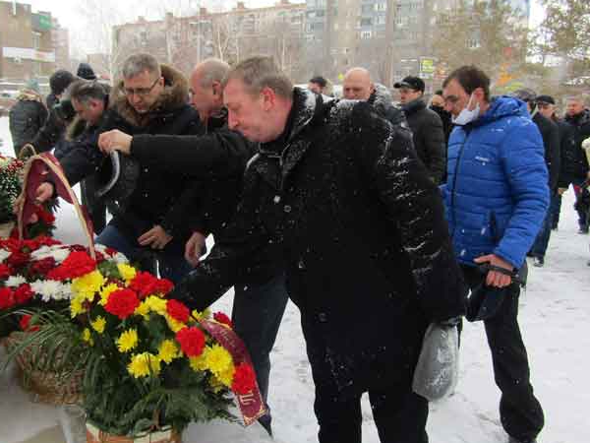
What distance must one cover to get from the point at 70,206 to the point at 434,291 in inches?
297

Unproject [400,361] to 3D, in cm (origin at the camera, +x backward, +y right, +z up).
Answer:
(-204, 37, -48)

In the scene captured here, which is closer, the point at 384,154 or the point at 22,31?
the point at 384,154

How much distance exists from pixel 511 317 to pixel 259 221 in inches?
57.9

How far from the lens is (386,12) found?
219 feet

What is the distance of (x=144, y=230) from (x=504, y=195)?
1.95 metres

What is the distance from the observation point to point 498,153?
2939 mm

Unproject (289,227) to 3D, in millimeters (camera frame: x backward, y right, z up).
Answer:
(-1998, -19, -22)

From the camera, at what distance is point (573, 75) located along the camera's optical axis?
26591 millimetres

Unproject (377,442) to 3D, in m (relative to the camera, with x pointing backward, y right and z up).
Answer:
(-3.12, 0.43, -1.17)

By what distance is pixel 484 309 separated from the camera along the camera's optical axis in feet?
9.50

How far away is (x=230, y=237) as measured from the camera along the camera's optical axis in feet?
7.85

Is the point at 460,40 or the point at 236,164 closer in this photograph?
the point at 236,164

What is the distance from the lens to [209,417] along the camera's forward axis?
7.20 feet

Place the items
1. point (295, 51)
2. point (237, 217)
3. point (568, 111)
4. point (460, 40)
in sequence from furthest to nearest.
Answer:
point (295, 51) → point (460, 40) → point (568, 111) → point (237, 217)

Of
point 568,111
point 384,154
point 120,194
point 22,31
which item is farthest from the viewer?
point 22,31

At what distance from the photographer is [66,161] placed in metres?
3.15

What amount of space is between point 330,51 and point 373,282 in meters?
67.4

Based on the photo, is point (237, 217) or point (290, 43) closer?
point (237, 217)

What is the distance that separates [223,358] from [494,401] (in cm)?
222

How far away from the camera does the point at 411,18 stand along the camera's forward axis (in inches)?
2396

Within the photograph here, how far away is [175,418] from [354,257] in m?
0.92

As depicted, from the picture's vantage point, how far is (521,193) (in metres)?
2.86
